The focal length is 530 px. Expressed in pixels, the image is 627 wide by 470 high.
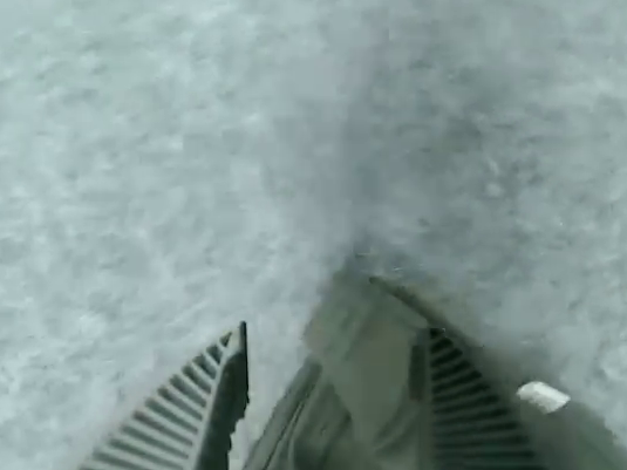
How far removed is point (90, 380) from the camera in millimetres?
200

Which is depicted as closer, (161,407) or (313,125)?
(161,407)

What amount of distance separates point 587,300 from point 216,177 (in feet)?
0.46

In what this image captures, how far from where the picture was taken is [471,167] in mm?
185

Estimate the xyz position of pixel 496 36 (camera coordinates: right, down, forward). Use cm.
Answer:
(5.8, -6.3, 17.6)

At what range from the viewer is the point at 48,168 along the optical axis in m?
0.18

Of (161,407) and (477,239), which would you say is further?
(477,239)

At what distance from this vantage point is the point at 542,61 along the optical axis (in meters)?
0.18

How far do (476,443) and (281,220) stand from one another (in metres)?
0.11

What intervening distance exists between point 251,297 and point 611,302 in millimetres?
130

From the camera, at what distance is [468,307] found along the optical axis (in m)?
0.20

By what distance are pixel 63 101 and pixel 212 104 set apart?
0.165ft

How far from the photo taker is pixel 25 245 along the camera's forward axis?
187 millimetres

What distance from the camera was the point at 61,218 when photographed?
0.609 ft

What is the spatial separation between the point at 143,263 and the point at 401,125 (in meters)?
0.10

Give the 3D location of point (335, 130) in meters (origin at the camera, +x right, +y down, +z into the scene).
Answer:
(0.007, -0.035, 0.180)

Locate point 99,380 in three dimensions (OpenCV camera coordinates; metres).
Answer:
(-0.083, 0.056, 0.200)

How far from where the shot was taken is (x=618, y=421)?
0.21m

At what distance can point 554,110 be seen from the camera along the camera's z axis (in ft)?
0.60

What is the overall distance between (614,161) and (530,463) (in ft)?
0.45
